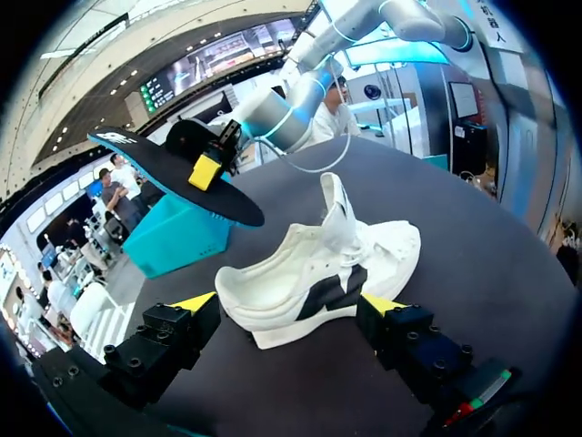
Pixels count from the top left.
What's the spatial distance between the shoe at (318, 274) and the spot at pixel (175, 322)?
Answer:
14.8 centimeters.
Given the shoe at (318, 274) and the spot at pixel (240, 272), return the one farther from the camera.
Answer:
The spot at pixel (240, 272).
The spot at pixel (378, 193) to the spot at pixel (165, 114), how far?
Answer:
731.9 centimeters.
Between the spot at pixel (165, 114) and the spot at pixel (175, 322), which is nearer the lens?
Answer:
The spot at pixel (175, 322).
